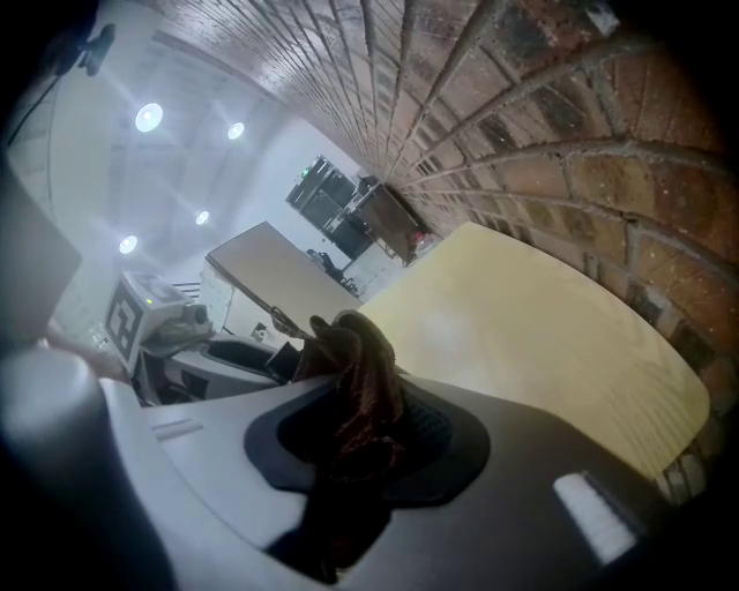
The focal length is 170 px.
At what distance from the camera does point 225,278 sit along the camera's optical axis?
4.373 ft

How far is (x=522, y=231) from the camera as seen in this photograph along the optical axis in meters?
0.244

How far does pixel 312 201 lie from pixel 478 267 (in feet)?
18.416

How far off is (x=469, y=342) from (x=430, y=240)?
1.346 m

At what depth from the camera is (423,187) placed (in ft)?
2.251

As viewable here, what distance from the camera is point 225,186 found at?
13.556 feet

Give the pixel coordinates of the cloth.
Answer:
(358,371)

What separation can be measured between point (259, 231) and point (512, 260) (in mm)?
2275

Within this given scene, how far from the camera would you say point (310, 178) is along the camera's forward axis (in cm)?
455.0

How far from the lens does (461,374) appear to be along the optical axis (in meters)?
0.210

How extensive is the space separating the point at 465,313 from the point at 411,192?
1.014 m

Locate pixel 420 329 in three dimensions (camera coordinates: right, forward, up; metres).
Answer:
(0.102, 0.335, -0.082)

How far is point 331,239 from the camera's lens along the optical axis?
5315mm

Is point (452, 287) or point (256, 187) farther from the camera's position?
point (256, 187)

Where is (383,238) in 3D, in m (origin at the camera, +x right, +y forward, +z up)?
(0.159, 1.948, 0.575)

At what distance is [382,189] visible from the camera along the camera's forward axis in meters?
1.699

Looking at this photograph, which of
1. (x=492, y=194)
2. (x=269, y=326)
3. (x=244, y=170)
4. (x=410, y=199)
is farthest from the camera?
(x=244, y=170)

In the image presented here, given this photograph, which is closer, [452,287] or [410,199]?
[452,287]
